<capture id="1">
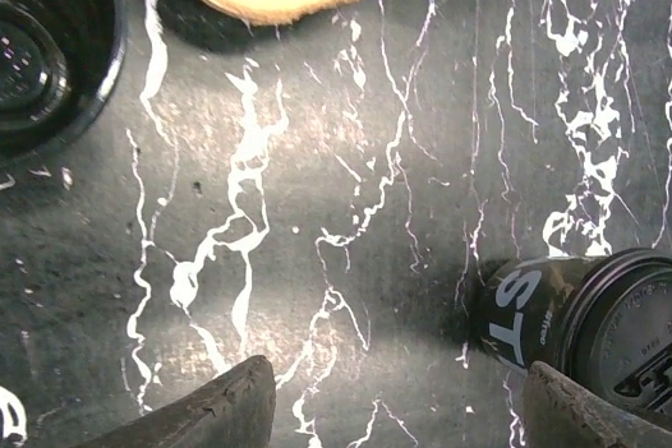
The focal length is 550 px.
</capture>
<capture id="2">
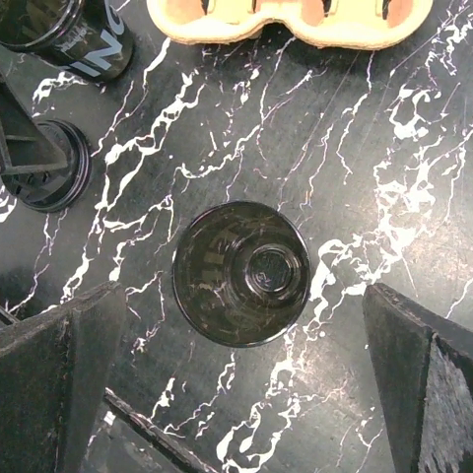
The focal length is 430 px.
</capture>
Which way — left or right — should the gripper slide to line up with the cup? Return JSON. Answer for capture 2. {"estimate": "left"}
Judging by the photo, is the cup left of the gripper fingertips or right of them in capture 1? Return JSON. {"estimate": "right"}
